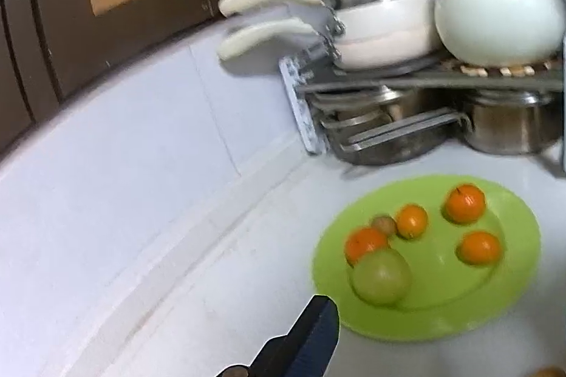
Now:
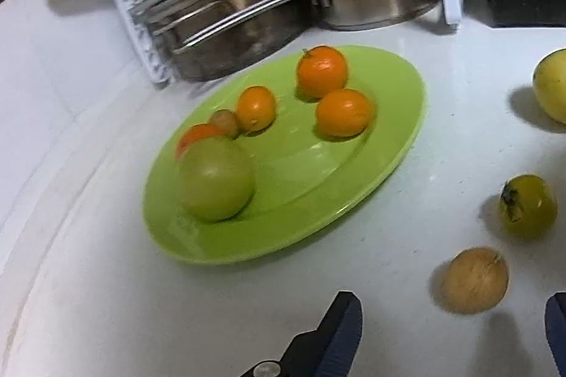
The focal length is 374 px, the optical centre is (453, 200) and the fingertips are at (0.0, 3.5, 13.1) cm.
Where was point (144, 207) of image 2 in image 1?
[312, 276]
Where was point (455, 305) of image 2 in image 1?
out of view
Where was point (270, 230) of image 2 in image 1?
[417, 324]
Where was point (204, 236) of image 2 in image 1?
[365, 313]
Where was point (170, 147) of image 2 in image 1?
[337, 234]
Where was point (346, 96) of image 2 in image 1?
[484, 237]
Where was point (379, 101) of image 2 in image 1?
[506, 243]
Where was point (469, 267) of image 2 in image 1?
out of view
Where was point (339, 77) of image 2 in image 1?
[478, 212]
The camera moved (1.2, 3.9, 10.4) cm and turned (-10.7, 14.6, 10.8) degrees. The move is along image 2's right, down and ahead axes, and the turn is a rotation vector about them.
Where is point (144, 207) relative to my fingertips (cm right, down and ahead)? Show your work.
In image 1: (312, 276)
Lens distortion: too large to triangulate
Depth by eye ≈ 19.3 cm
Right of the camera ≈ -21.4 cm
Down from the camera ≈ 0.4 cm
Offset = (right, down, depth) − fingertips = (-21.4, 0.4, 19.3) − (0.0, 3.5, 13.1) = (-21.4, -3.1, 6.2) cm
Would closing now pinch that exact spot? no
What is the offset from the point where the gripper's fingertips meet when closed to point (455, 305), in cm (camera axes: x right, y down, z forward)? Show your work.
In image 1: out of view, so can't triangulate
Depth by eye ≈ 14.4 cm
Right of the camera = (x − centre x) × depth / focal length = (455 − 453) × 14.4 / 374 = 0.1 cm
Down from the camera = (y − centre y) × depth / focal length = (305 − 200) × 14.4 / 374 = 4.0 cm
Offset = (right, down, depth) − fingertips = (0.1, 4.0, 14.4) − (0.0, 3.5, 13.1) = (0.1, 0.5, 1.3) cm
Would closing now pinch that exact spot? maybe
